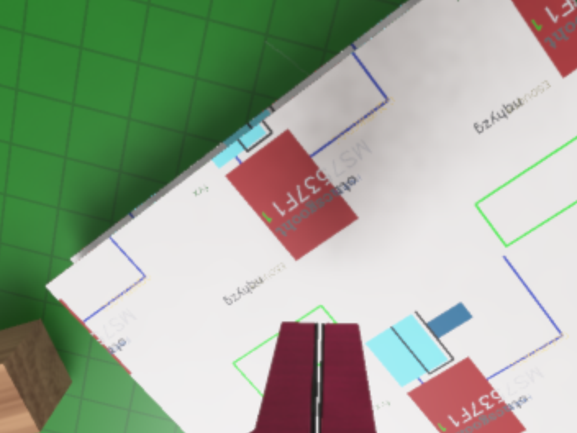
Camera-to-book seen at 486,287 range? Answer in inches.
About 7.2 inches.

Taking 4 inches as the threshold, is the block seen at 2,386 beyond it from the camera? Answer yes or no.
Yes

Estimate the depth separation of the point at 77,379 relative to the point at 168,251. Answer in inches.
Something like 1.7 inches.

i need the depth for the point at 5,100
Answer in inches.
Roughly 7.7 inches.

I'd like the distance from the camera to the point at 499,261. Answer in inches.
7.1 inches, roughly.

